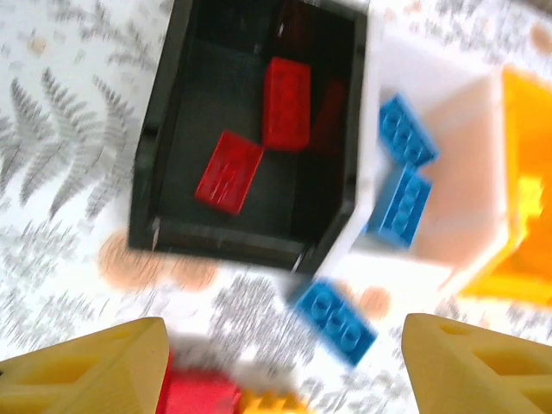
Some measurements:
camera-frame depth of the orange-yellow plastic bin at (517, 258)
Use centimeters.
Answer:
Roughly 31.8 centimeters.
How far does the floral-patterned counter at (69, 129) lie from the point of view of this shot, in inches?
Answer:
About 8.8 inches from the camera.
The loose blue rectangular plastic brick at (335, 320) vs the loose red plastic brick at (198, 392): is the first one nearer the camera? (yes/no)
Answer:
No.
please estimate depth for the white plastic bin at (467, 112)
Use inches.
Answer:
10.5 inches.
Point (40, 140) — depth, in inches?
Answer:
Depth: 8.5 inches.
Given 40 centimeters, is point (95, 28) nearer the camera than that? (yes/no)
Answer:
Yes.
